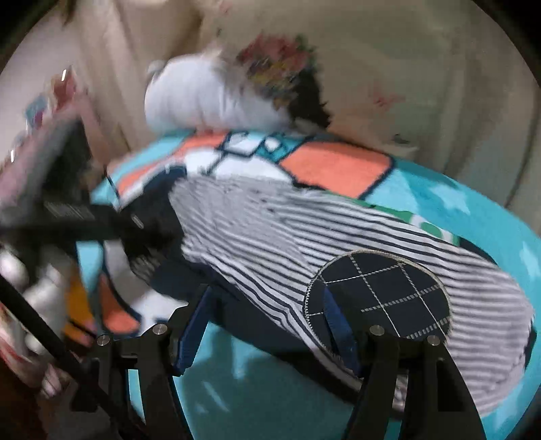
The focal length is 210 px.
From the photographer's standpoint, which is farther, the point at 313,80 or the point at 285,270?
the point at 313,80

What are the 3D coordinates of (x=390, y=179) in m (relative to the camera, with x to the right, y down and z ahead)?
(0.140, -0.061, 0.203)

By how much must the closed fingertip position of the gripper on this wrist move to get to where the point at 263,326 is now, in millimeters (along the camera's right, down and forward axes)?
(-4, 27, 3)

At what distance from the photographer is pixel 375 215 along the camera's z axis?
0.144 meters

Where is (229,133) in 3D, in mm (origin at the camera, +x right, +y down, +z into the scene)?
(-76, -197, 374)

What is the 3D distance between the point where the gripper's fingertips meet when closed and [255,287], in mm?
23

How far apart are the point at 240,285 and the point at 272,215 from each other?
2.76 inches

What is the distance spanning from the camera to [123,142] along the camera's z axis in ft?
3.500

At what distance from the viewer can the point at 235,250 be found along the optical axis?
173 millimetres

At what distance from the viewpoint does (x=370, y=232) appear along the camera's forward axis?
0.142 meters

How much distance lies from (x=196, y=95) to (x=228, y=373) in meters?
0.414

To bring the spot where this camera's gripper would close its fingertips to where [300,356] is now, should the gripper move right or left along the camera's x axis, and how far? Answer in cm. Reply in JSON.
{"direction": "right", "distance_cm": 2.0}

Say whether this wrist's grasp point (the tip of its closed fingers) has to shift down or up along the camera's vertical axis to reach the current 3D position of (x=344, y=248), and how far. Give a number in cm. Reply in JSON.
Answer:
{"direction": "up", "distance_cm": 2.5}

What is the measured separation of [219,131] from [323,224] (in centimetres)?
33.7

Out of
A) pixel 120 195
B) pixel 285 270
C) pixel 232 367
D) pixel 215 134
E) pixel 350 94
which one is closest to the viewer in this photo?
pixel 232 367

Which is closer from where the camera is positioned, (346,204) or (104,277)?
(346,204)

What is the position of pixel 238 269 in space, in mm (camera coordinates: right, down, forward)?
(-23, 28, 160)

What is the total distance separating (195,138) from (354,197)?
0.373m

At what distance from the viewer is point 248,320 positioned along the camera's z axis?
0.137 meters

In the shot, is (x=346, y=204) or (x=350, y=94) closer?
(x=346, y=204)

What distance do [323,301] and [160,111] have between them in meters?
0.499

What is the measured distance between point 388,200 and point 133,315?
27.4 centimetres

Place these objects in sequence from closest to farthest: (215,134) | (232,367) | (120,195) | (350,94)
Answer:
(232,367) < (350,94) < (120,195) < (215,134)

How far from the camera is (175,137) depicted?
1.495 feet

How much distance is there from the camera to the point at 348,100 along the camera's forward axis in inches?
7.47

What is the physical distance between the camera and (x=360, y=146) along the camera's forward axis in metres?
0.252

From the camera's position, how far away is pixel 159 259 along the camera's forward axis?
0.179 meters
